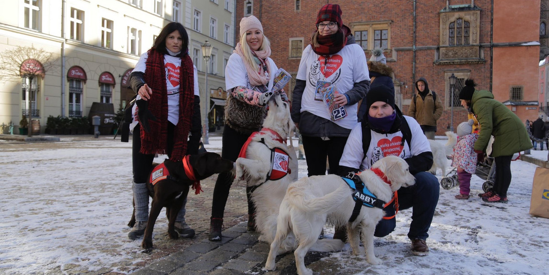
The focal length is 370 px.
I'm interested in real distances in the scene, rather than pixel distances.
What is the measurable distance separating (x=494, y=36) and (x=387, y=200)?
29997 mm

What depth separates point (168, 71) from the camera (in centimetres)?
340

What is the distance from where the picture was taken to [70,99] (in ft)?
69.9

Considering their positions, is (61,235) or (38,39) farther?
(38,39)

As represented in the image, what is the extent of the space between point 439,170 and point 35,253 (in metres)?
7.93

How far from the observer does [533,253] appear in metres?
3.02

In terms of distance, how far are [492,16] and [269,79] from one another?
29.9 meters

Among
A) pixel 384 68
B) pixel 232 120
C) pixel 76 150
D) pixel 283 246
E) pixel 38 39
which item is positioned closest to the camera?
pixel 283 246

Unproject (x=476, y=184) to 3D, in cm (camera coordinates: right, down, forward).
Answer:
(371, 87, 670)

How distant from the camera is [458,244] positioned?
3.24m

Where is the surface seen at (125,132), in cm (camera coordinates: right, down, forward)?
(-131, -4, 322)

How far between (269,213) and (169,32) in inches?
74.2

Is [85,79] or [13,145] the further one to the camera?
[85,79]

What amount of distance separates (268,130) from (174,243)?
130 centimetres

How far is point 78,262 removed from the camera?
8.87ft

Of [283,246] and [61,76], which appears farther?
[61,76]

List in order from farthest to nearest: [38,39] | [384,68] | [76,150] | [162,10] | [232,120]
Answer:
1. [162,10]
2. [38,39]
3. [76,150]
4. [384,68]
5. [232,120]

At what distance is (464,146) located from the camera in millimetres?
5531

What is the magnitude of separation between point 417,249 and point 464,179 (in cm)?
296

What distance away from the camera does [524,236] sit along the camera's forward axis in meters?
3.51

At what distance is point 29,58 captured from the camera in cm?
1788

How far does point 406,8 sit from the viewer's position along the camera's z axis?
93.6ft

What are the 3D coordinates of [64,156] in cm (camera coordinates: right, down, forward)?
(-587, 53, 1020)
